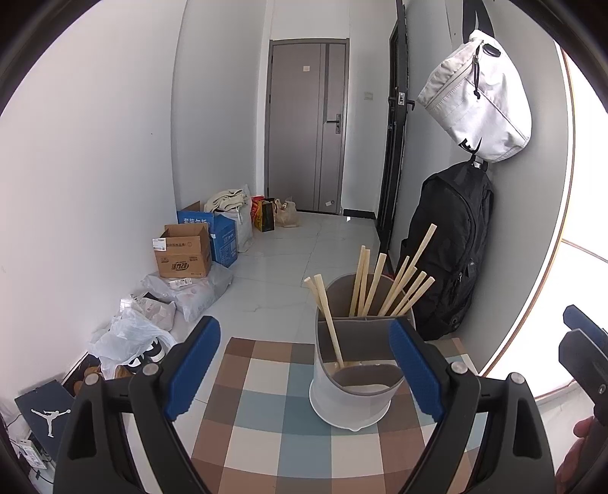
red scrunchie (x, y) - not visible
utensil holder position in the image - [353, 383]
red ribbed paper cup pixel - red ribbed paper cup not found
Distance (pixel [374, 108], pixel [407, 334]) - 8.2 ft
